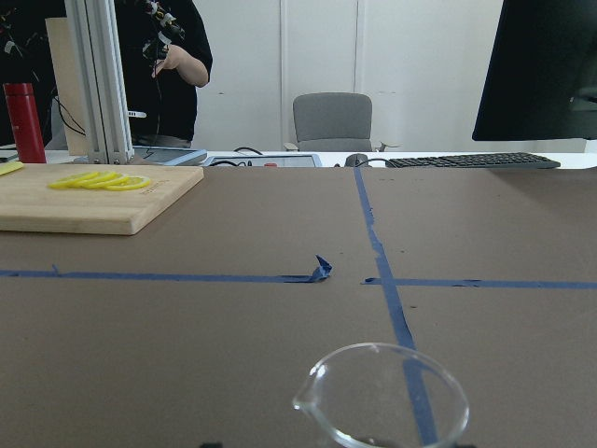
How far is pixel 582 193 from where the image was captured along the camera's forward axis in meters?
0.57

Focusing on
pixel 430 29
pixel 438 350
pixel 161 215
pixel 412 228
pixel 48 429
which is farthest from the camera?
pixel 430 29

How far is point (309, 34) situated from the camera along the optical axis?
7.839 feet

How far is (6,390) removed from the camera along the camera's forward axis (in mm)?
225

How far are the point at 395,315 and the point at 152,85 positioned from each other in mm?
1560

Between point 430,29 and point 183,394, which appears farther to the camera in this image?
point 430,29

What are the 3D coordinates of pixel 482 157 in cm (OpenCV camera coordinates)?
(50.6, -18.0, 119.2)

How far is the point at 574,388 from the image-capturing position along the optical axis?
225 millimetres

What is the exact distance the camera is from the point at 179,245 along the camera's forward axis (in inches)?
16.08

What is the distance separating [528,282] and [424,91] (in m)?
2.35

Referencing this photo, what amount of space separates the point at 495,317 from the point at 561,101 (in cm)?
62.9

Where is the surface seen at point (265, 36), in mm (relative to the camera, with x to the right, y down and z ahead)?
(-191, -1033, 2400)

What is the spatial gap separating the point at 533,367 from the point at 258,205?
34.7cm

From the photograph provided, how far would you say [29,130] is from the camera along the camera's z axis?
1137mm

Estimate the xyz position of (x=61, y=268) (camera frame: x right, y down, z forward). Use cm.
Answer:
(-20.0, 3.8, 36.1)

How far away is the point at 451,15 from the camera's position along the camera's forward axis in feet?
7.67

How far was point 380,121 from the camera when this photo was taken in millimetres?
2540

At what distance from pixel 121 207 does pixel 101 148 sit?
28.0 centimetres

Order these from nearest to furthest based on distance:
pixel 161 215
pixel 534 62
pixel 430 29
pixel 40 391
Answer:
pixel 40 391
pixel 161 215
pixel 534 62
pixel 430 29

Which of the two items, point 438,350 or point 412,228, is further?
point 412,228

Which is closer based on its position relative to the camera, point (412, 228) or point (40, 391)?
point (40, 391)

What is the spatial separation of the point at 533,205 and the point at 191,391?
46.0cm

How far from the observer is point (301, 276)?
13.55 inches
